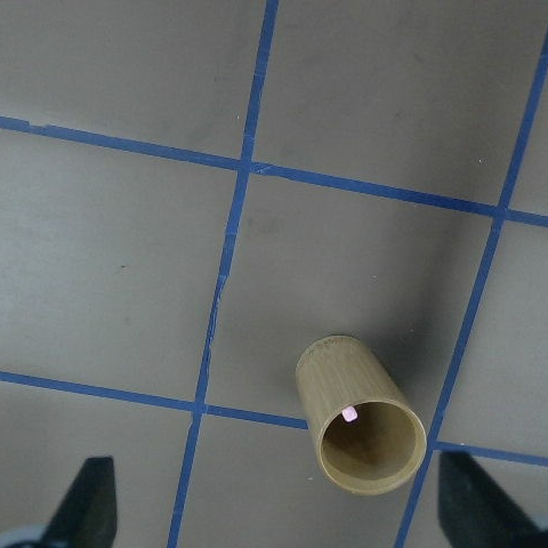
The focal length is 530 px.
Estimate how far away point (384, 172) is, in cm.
47.1
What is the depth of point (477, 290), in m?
0.497
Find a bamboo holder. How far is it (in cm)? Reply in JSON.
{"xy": [370, 453], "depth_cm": 44.2}
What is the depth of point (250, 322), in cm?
50.3
